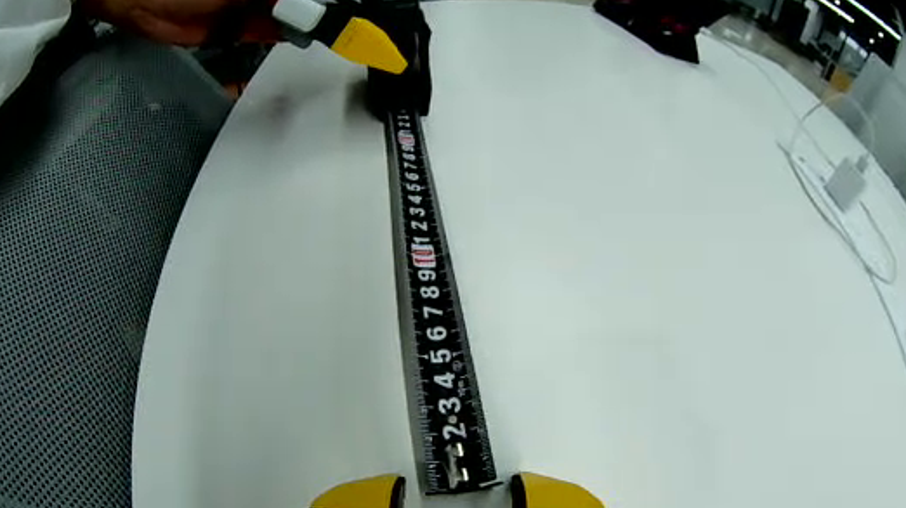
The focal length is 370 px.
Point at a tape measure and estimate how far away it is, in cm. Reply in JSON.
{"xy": [443, 390], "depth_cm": 13.7}
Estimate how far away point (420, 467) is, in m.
0.132
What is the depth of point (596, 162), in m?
0.218
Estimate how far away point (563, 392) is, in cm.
14.7
